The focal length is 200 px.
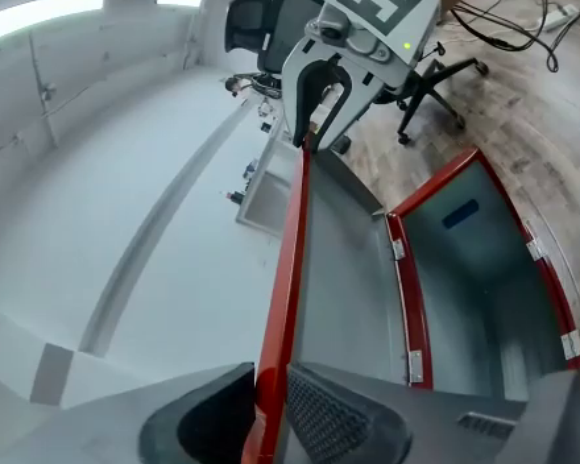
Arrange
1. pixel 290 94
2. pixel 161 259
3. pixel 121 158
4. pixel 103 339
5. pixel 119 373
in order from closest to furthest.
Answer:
pixel 290 94, pixel 119 373, pixel 103 339, pixel 161 259, pixel 121 158

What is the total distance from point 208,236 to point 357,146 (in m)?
1.64

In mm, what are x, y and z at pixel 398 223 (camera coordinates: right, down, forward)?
(157, -16, 278)

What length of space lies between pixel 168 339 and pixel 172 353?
11.5 cm

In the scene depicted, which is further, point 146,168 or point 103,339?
point 146,168

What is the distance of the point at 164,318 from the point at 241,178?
1806 millimetres

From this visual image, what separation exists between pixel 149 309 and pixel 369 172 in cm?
199.3

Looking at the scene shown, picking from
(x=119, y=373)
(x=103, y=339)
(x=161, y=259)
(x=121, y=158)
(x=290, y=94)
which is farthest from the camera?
(x=121, y=158)

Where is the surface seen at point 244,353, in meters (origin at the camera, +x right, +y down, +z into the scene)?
(-0.357, 0.986, 1.398)

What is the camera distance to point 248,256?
6.248 ft

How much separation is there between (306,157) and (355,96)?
8.0 centimetres

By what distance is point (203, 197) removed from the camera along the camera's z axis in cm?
203.0

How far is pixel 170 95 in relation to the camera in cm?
263.1

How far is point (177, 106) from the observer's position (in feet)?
8.33

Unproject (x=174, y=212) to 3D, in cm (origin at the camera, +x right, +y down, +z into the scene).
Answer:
(-110.9, -21.6, 176.8)

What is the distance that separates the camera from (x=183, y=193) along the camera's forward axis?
1933mm

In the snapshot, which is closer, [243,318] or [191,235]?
[243,318]

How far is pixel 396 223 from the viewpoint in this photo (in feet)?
0.92

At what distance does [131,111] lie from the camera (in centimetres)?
208.3

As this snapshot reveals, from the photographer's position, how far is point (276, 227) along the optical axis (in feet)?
7.39

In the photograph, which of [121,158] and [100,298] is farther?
[121,158]

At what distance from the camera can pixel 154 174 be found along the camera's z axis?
1.76 m

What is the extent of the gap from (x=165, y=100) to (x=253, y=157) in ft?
5.51
